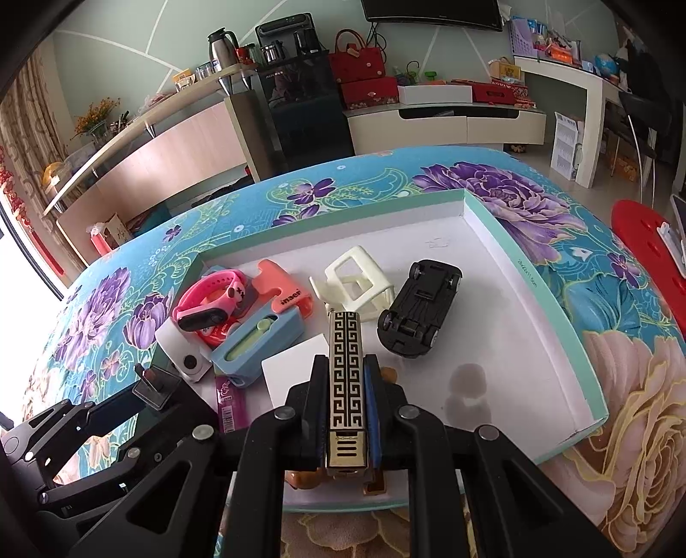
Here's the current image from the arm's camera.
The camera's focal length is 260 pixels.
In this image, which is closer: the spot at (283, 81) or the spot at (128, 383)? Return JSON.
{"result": "spot at (128, 383)"}
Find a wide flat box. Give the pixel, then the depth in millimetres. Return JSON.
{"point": [535, 274], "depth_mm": 143}
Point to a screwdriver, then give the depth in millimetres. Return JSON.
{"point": null, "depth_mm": null}
